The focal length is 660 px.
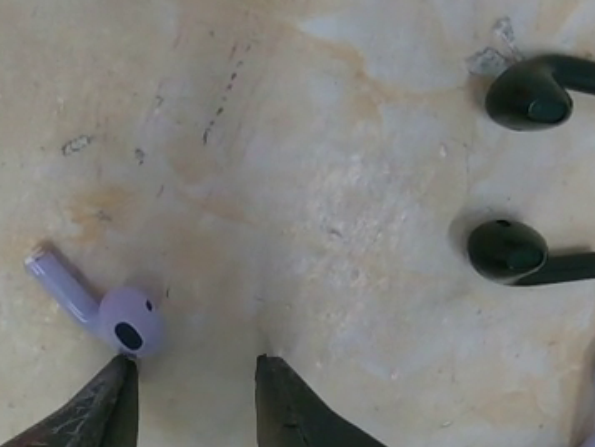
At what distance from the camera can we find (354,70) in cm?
13.7

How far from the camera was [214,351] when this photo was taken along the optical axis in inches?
5.81

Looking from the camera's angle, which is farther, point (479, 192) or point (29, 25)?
point (479, 192)

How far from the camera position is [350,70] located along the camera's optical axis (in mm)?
137

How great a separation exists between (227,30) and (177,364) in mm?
73

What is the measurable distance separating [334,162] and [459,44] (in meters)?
0.034

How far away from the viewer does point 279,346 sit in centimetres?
15.0

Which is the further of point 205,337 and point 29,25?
point 205,337

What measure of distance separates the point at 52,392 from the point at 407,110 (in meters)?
0.101

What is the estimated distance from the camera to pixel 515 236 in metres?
0.141

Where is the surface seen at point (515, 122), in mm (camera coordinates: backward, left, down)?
(-135, -42, -19)

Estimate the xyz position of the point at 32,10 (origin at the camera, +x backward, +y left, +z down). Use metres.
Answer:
(-0.124, 0.051, -0.041)

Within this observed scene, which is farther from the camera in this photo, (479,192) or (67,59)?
(479,192)

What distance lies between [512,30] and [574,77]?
0.050ft

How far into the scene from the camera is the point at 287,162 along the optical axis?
0.457 feet

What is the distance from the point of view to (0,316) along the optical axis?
13.8 cm

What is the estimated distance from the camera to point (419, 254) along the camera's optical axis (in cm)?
14.9

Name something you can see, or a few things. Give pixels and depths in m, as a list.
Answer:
- lavender earbud (100, 311): 0.137 m
